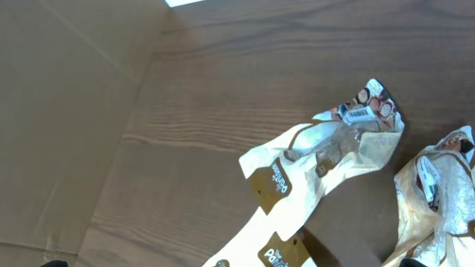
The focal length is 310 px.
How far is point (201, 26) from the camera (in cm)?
66.5
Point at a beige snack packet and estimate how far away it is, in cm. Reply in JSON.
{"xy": [338, 147], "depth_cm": 39.7}
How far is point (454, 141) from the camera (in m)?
0.343
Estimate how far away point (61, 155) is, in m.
0.561
